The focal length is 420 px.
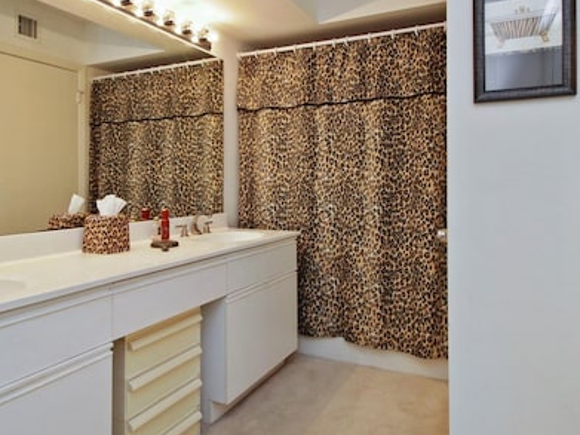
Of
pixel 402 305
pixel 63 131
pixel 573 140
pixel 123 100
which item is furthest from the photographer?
pixel 402 305

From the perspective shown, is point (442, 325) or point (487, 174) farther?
point (442, 325)

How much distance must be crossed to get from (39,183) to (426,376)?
2.39 metres

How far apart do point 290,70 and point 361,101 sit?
0.54 m

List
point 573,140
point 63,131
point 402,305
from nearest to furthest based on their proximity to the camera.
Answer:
point 573,140 < point 63,131 < point 402,305

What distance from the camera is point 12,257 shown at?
1.63m

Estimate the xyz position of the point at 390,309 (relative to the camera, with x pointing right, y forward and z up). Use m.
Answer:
(0.63, 2.69, -0.56)

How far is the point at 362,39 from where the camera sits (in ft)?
8.47

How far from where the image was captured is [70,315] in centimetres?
128

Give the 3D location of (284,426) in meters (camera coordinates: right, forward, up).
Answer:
(-0.03, 2.13, -1.00)

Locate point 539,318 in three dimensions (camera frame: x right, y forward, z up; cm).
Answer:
(73, 127, -29)

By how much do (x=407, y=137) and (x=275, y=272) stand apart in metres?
1.14

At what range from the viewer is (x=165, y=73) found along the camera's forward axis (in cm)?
251

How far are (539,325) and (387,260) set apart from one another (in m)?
1.40

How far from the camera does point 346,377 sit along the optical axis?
8.75 feet

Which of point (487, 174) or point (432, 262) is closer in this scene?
point (487, 174)

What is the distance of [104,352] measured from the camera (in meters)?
1.40

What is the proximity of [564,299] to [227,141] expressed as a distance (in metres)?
2.17

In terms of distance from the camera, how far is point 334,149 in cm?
273

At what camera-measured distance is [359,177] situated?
8.84ft

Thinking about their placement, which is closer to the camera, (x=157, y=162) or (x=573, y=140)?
(x=573, y=140)

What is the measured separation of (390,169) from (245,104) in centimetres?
111

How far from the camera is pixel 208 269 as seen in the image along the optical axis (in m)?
1.94
